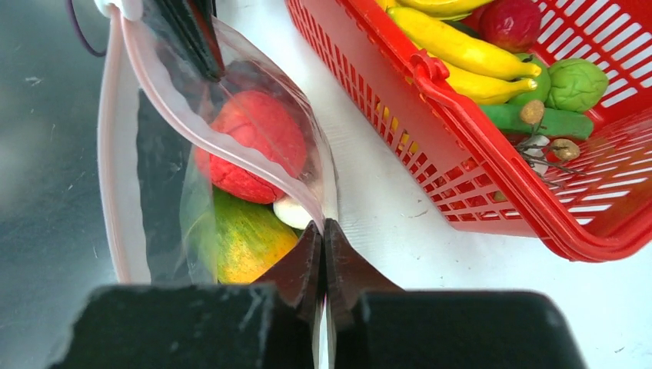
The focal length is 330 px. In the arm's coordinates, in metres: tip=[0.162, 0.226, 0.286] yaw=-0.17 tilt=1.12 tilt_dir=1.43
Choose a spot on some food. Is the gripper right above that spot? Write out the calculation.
Food: pixel (580, 81)
Spot straight below the gripper: (338, 254)
Error right in the picture ≈ 0.288 m
Error up in the picture ≈ 0.195 m
Picture right, in the arm's axes = (cos(yaw), sin(yaw)) = (cos(-0.17), sin(-0.17)) = (0.986, -0.169)
Picture up, in the arm's axes = (-sin(yaw), cos(yaw)) = (0.169, 0.986)
Move = error right × picture right + error up × picture up = 0.288 × (0.986, -0.169) + 0.195 × (0.169, 0.986) = (0.317, 0.144) m
Goal = tip + move = (0.162, 0.226) + (0.317, 0.144) = (0.479, 0.370) m
Distance to move = √(0.317² + 0.144²) = 0.348 m
Lined up (within 0.02 m)? 0.348 ≥ 0.02, so no
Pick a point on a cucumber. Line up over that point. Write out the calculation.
Cucumber: pixel (564, 123)
Spot straight below the gripper: (338, 254)
Error right in the picture ≈ 0.269 m
Error up in the picture ≈ 0.148 m
Picture right, in the arm's axes = (cos(yaw), sin(yaw)) = (cos(-0.17), sin(-0.17)) = (0.986, -0.169)
Picture up, in the arm's axes = (-sin(yaw), cos(yaw)) = (0.169, 0.986)
Move = error right × picture right + error up × picture up = 0.269 × (0.986, -0.169) + 0.148 × (0.169, 0.986) = (0.290, 0.100) m
Goal = tip + move = (0.162, 0.226) + (0.290, 0.100) = (0.452, 0.326) m
Distance to move = √(0.290² + 0.100²) = 0.307 m
Lined up already (within 0.02 m)? 0.307 ≥ 0.02, so no
